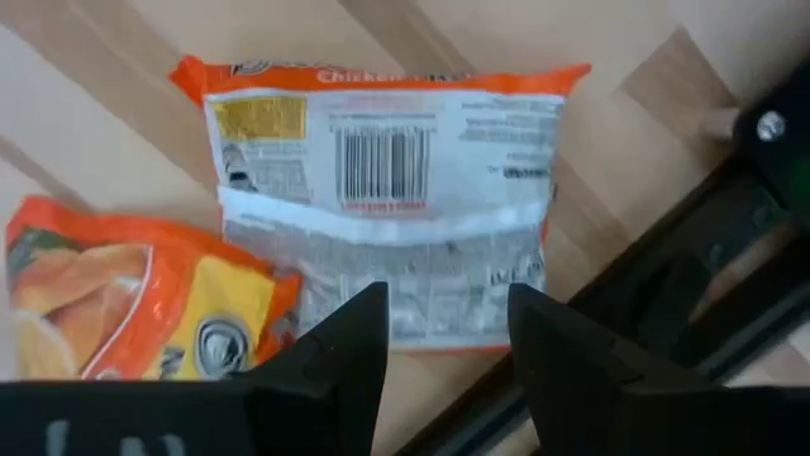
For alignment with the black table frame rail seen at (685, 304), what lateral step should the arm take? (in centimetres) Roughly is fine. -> Right: 10 cm.
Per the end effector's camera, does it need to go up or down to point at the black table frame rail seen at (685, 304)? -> Down.
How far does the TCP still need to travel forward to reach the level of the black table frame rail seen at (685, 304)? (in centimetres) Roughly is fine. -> Roughly 5 cm.
